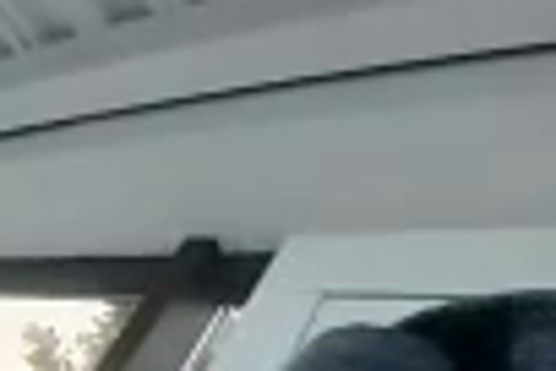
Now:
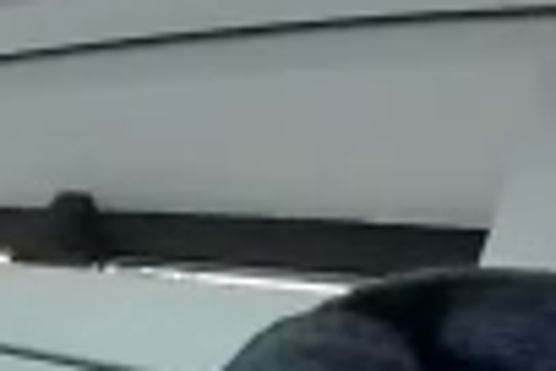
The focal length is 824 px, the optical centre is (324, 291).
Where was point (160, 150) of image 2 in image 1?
[285, 191]
